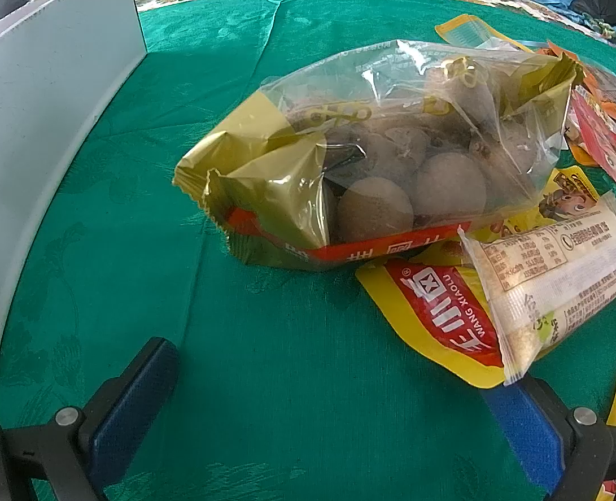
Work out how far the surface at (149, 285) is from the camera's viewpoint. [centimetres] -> Approximately 14.0 centimeters.
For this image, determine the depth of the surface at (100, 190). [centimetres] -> Approximately 17.8 centimeters.
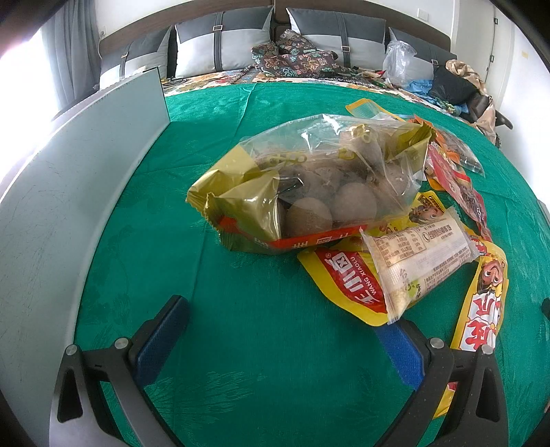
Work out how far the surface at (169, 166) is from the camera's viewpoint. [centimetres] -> Approximately 20.7 centimeters.
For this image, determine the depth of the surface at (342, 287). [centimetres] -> Approximately 10.2 centimeters.
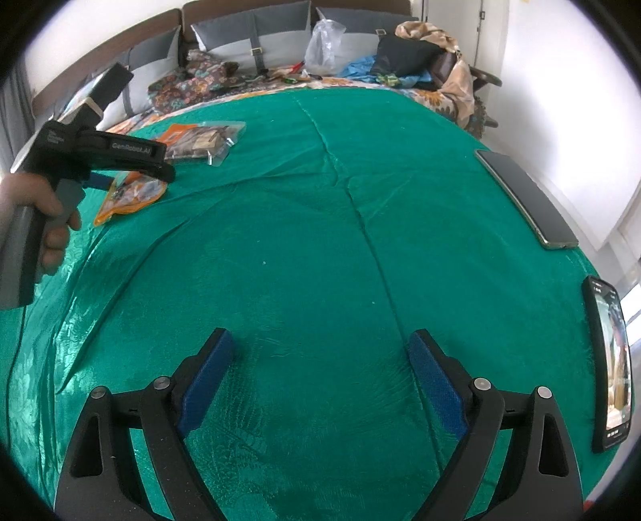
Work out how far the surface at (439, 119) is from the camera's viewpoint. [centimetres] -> Approximately 33.1 centimeters.
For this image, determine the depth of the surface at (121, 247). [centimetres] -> Approximately 16.4 centimeters.
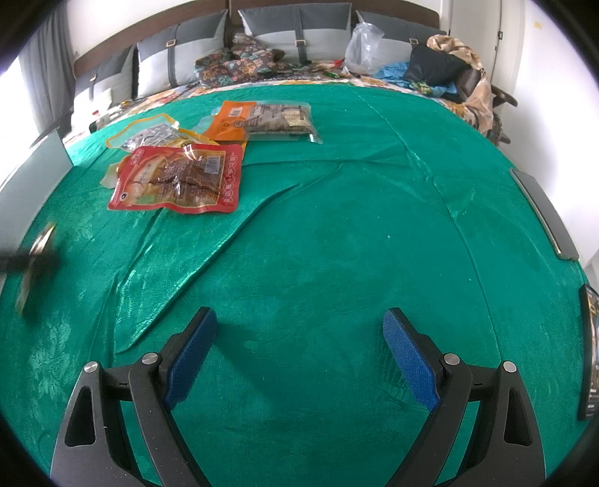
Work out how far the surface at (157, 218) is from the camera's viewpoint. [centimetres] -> Approximately 17.0 centimeters.
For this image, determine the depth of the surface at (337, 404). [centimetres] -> Approximately 9.3 centimeters.
